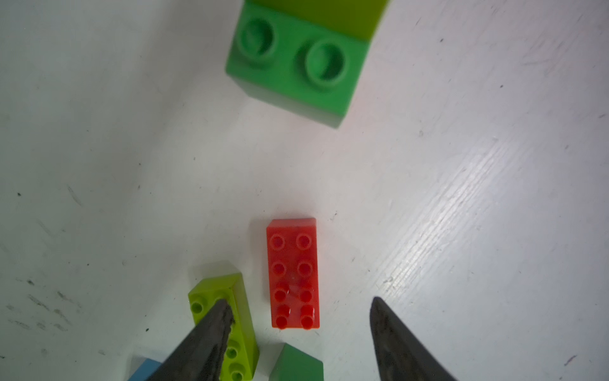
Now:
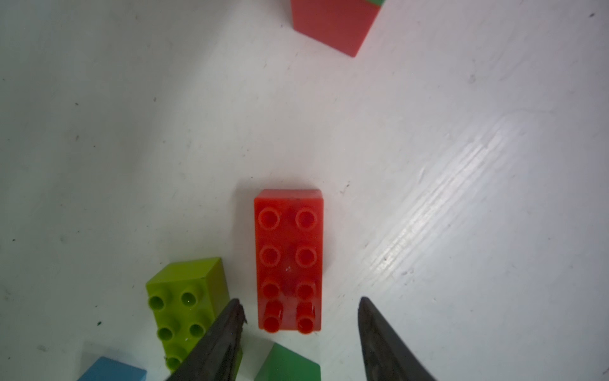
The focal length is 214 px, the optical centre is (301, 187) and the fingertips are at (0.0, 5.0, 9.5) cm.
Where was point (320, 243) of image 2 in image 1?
[315, 259]
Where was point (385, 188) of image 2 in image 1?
[365, 215]
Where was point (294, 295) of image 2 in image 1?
[297, 299]
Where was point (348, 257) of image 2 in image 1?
[340, 269]
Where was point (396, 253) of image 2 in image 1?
[377, 266]
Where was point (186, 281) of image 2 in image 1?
[218, 290]
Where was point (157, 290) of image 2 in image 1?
[196, 298]
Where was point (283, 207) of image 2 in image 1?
[287, 233]
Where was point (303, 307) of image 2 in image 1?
[305, 308]
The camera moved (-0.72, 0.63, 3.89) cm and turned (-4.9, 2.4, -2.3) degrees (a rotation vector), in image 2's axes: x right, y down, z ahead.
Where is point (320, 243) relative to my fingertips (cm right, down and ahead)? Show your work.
In image 1: (315, 259)
Lens distortion: small
Without the rotation = (315, 259) rotated by (4.9, -2.4, 2.3) degrees = (303, 239)
Shift in x = 303 − 320 = -17 px
Pixels from centre = 303 − 301 = 2 px
Depth = (focal length × move right − pixels from centre × move ahead) ÷ shift = (214 × (-0.72) − 2 × 3.89) ÷ (-17) = (-154.08 − 7.78) ÷ (-17) = -161.86 ÷ (-17) = 9.5 cm
Right of the camera = (x − centre x) × depth ÷ focal length = (320 − 301) × 9.5 ÷ 214 = 0.8 cm
Down from the camera = (y − centre y) × depth ÷ focal length = (243 − 187) × 9.5 ÷ 214 = 2.5 cm
Offset = (right, down, depth) − fingertips = (0.8, 2.5, 9.5) − (0.0, 5.0, 9.5) = (0.8, -2.5, 0.0) cm
Between the fingers? no
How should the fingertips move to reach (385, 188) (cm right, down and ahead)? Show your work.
In image 1: (365, 215)
Lens distortion: small
Without the rotation = (365, 215) rotated by (4.9, -2.4, 2.3) degrees = (354, 199)
Shift in x = 354 − 385 = -31 px
Pixels from centre = 354 − 301 = 53 px
Depth = (focal length × move right − pixels from centre × move ahead) ÷ shift = (214 × (-0.72) − 53 × 3.89) ÷ (-31) = (-154.08 − 206.17) ÷ (-31) = -360.25 ÷ (-31) = 11.6 cm
Right of the camera = (x − centre x) × depth ÷ focal length = (385 − 301) × 11.6 ÷ 214 = 4.6 cm
Down from the camera = (y − centre y) × depth ÷ focal length = (188 − 187) × 11.6 ÷ 214 = 0.1 cm
Offset = (right, down, depth) − fingertips = (4.6, 0.1, 11.6) − (0.0, 5.0, 9.5) = (4.6, -4.9, 2.1) cm
Between the fingers? no
